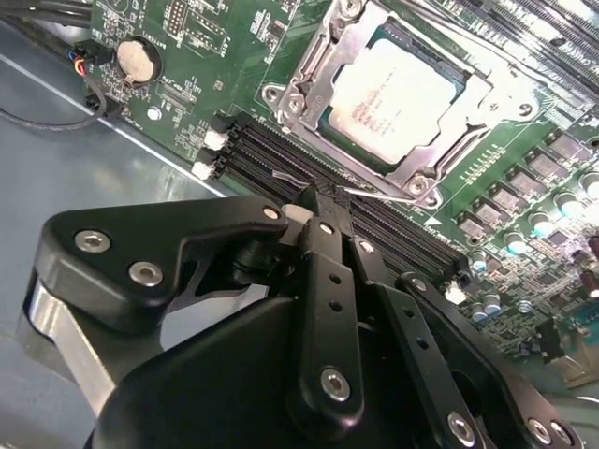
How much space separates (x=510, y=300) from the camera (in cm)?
20.6

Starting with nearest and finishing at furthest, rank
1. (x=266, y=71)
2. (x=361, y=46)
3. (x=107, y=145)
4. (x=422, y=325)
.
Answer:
(x=422, y=325)
(x=361, y=46)
(x=266, y=71)
(x=107, y=145)

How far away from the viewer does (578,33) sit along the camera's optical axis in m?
0.131

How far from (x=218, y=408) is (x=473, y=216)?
159 mm

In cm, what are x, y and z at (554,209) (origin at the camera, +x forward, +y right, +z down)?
(17.0, 11.8, -0.6)

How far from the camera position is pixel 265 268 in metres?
0.111

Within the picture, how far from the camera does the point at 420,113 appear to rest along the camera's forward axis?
0.156 m

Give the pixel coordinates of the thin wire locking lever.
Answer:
(380, 193)

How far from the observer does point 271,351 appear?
72 mm

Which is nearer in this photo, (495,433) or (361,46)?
(495,433)

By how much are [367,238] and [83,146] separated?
0.160 m

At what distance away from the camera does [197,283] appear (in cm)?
9.8

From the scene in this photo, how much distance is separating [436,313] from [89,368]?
8.7 centimetres

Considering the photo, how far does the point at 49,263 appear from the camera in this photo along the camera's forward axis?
0.065 meters

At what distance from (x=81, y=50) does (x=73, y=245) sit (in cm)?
15.3

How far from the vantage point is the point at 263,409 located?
0.197 feet

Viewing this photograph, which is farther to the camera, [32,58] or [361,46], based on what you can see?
[32,58]

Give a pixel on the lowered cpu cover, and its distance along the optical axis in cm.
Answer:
(473, 108), 15.1 cm

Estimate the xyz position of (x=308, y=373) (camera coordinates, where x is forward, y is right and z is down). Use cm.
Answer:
(6.2, 0.2, 2.5)
